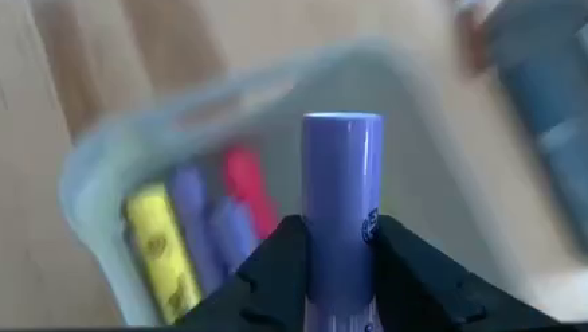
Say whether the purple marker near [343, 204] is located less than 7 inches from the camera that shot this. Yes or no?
yes
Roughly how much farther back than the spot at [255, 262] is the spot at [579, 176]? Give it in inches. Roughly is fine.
About 8 inches.
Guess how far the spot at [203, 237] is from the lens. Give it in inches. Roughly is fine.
The camera is 8 inches from the spot at [203, 237].
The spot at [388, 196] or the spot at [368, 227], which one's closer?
The spot at [368, 227].
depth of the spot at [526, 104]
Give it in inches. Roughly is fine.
It's 11 inches away.
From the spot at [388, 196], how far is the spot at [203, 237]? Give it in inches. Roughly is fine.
Looks like 4 inches.
